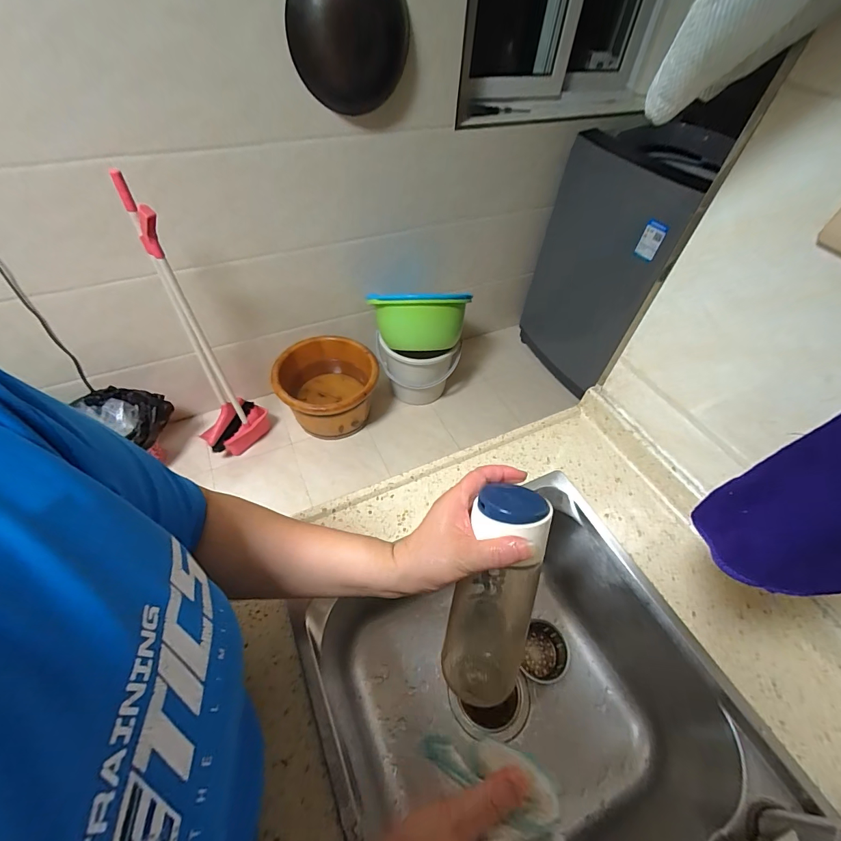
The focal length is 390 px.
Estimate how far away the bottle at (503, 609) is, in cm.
34.5
